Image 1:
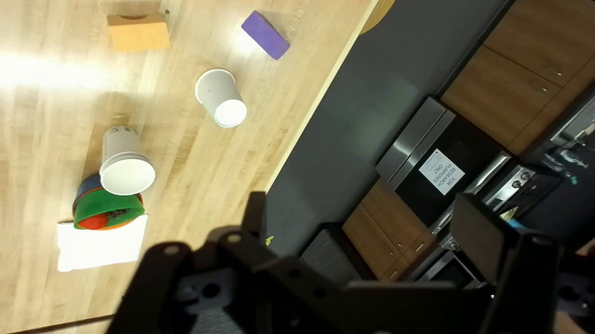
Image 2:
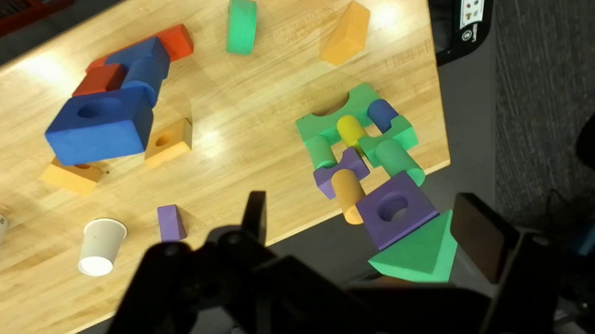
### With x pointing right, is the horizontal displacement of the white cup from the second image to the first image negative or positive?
Positive.

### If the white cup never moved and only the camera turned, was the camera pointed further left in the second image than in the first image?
No.

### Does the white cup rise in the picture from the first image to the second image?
No.

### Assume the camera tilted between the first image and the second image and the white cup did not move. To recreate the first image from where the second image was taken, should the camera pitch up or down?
Down.

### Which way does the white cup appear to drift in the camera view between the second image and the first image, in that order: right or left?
Right.

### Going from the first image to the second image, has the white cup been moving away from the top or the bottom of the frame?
The top.

